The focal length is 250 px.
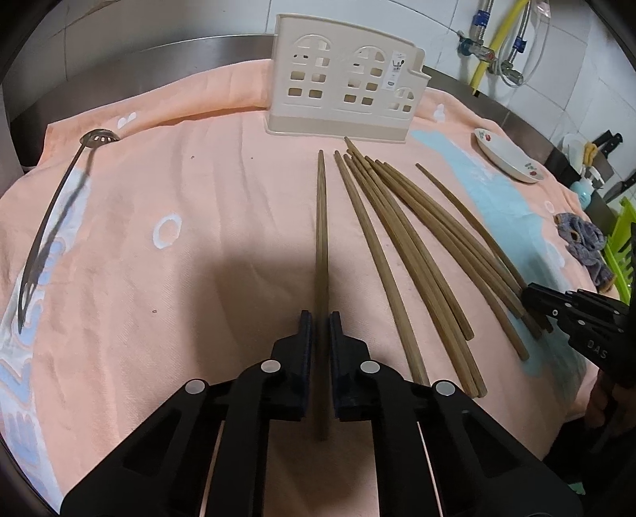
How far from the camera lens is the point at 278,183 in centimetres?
19.1

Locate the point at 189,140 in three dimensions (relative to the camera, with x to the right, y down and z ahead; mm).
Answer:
(-141, -125, 214)

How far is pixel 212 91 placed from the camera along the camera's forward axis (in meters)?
0.235

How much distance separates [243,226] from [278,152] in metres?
0.104

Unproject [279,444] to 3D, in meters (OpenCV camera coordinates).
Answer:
(-0.018, 0.084, 0.085)

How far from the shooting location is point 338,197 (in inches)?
7.63

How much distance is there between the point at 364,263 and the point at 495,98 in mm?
655

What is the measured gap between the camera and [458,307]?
144 millimetres

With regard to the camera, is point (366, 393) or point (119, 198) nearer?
point (366, 393)

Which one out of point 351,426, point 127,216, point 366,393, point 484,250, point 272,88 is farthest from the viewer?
point 272,88

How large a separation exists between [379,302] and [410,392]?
0.079 m

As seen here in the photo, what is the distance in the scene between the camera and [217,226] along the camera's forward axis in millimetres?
152

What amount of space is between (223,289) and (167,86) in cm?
30.3

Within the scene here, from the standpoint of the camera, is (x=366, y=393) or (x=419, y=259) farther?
(x=419, y=259)

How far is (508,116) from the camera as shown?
0.436 metres

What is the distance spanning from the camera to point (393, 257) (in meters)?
0.165

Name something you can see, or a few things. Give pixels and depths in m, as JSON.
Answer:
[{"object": "peach towel", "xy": [207, 223], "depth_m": 0.152}, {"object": "cream perforated utensil holder", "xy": [342, 84], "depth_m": 0.212}]

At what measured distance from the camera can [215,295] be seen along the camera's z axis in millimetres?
124
